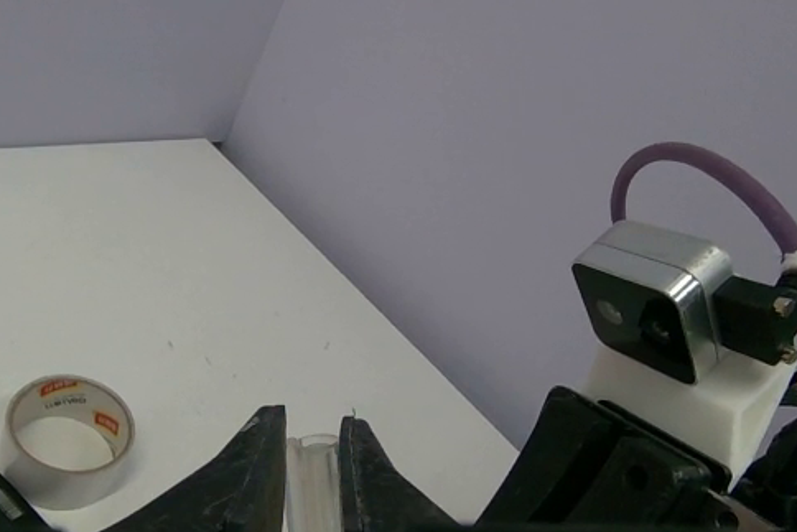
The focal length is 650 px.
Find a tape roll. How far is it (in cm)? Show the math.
Position in the image: (76, 397)
Endpoints: (43, 505), (85, 379)
Apparent size = sqrt((85 - 43)^2 + (505 - 379)^2) = 133 px
True size ≈ 9.3 cm
Depth = focal length * true size / apparent size = 650 * 9.3 / 133 = 45.5 cm
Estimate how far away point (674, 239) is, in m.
0.19
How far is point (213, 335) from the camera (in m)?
0.63
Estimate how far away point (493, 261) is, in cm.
73.7
